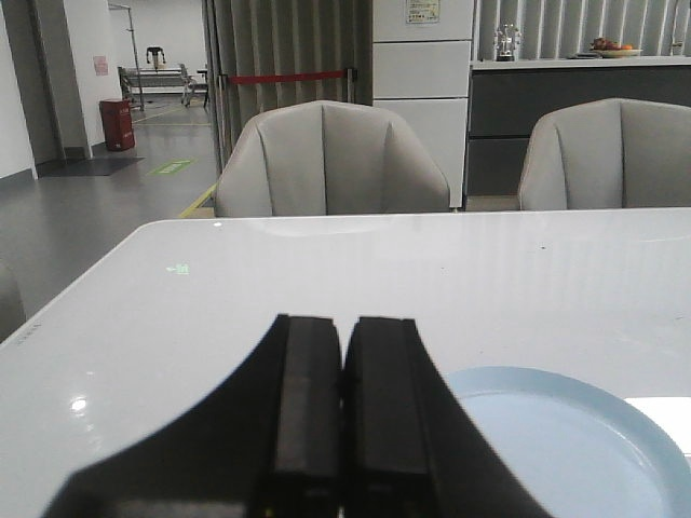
<question>What is the true 3D distance from the point at (388,175) to the plate located at (572,442)? Answer in a sentence.</question>
<answer>I get 81.6 cm.</answer>
<question>What is the depth value of the plate located at (572,442)? Answer in a sentence.</question>
<answer>That's 37.8 cm.</answer>
<question>What is the distance between the point at (547,360) and the point at (656,134), measured point to point? Answer in a sentence.</question>
<answer>That's roughly 79.8 cm.</answer>
<question>Could you figure out which of the point at (436,493) and the point at (656,134) is farther away? Tell me briefly.</question>
<answer>Probably the point at (656,134).</answer>
<question>the point at (388,175) or the point at (547,360) nearer to camera
Answer in a sentence.</question>
<answer>The point at (547,360) sits closer.</answer>
